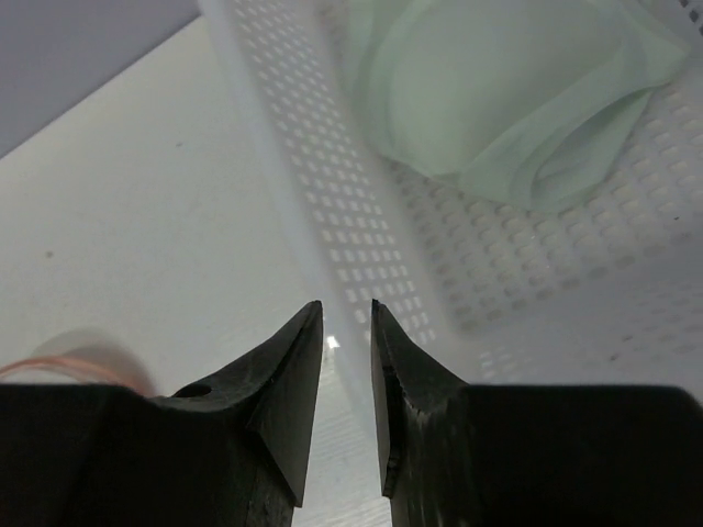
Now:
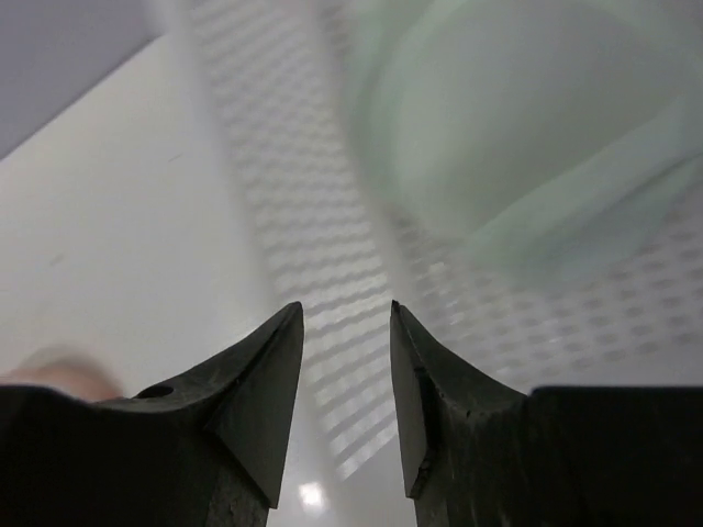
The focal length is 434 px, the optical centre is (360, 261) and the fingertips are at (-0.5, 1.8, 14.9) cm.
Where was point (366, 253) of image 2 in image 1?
[368, 200]
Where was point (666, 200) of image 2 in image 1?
[622, 133]
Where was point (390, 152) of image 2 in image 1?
[387, 111]
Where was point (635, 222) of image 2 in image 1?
[600, 153]
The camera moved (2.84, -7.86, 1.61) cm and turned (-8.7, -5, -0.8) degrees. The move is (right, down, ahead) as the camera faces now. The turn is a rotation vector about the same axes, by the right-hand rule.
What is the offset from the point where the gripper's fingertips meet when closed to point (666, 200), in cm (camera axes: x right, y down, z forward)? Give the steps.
Same point in image 1: (622, 133)
Lens distortion: small
Without the rotation = (622, 133) rotated by (8.7, 5, 0.8) degrees = (698, 51)
Parallax in y = 51 − 200 = -149 px
Pixels from centre = 51 − 261 = -210 px
Depth = (focal length × move down − pixels from centre × move ahead) / parallax = (434 × (-7.86) − (-210) × 1.61) / (-149) = (-3411.24 − (-338.1)) / (-149) = -3073.14 / (-149) = 20.6 cm
Right of the camera ≈ 14.7 cm
Down from the camera ≈ -2.9 cm
From the fingertips = (right, down, depth) − fingertips = (14.7, -2.9, 20.6) − (-0.5, 1.8, 14.9) = (15.2, -4.7, 5.7) cm
Between the fingers? no
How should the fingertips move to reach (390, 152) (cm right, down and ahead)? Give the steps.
Same point in image 1: (387, 111)
Lens distortion: small
Without the rotation = (387, 111) rotated by (8.7, 5, 0.8) degrees = (431, 31)
Parallax in y = 31 − 152 = -121 px
Pixels from centre = 31 − 261 = -230 px
Depth = (focal length × move down − pixels from centre × move ahead) / parallax = (434 × (-7.86) − (-230) × 1.61) / (-121) = (-3411.24 − (-370.3)) / (-121) = -3040.94 / (-121) = 25.1 cm
Right of the camera = (x − centre x) × depth / focal length = (390 − 360) × 25.1 / 434 = 1.7 cm
Down from the camera = (y − centre y) × depth / focal length = (152 − 261) × 25.1 / 434 = -6.3 cm
From the fingertips = (right, down, depth) − fingertips = (1.7, -6.3, 25.1) − (-0.5, 1.8, 14.9) = (2.2, -8.1, 10.2) cm
Between the fingers? no
